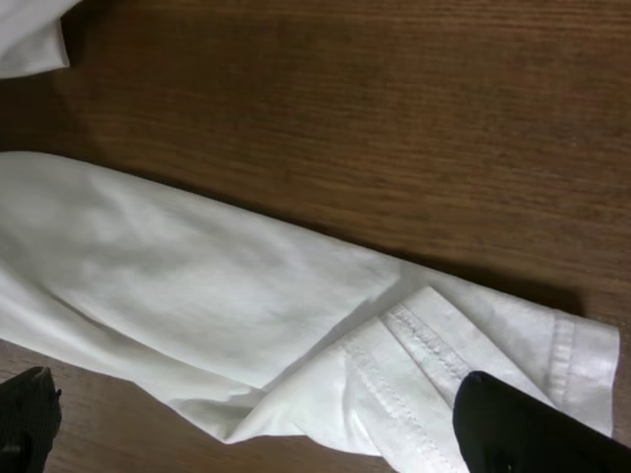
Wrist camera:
Given the gripper's current pointing direction, how far ahead of the fingertips is the cloth seen at column 284, row 333 in mm? A rough figure will do. Just the number.
88

Sideways adjustment for the cloth seen at column 284, row 333 in mm? A rough figure will do. Just the number. Use signs: + is right.
+12

